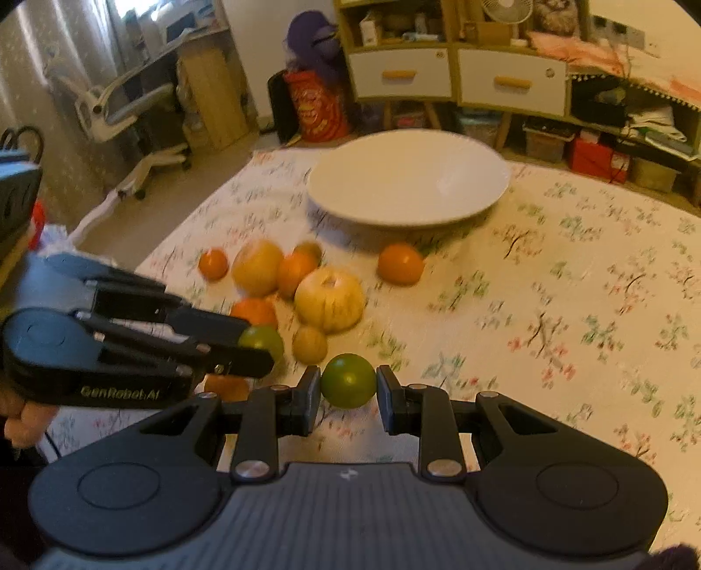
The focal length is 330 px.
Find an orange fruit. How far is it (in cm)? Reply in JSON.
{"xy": [400, 264], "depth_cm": 26.1}
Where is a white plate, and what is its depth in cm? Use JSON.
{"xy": [410, 176], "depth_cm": 37.2}
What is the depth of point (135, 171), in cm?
154.8
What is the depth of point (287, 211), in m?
0.38
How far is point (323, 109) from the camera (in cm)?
123.4
